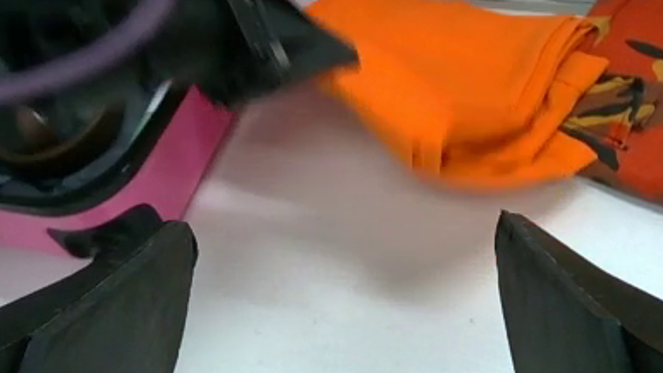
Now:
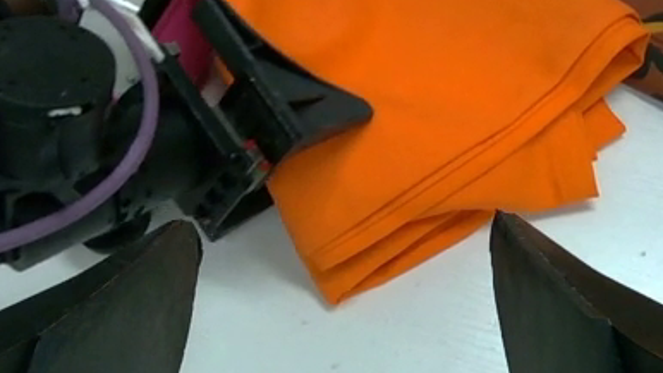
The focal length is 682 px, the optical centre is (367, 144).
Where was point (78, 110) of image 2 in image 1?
moved
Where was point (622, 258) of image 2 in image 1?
hidden
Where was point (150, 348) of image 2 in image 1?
on the gripper
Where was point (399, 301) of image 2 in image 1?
out of view
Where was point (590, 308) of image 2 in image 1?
on the gripper
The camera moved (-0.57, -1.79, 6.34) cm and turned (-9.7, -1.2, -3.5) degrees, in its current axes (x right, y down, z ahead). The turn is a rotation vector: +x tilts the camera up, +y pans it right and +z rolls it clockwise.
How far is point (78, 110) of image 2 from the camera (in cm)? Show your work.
In image 1: it moved, so can't triangulate
Estimated depth ≈ 27.1 cm
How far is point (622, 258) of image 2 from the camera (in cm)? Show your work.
In image 1: hidden, so can't triangulate
Estimated depth ≈ 42.3 cm
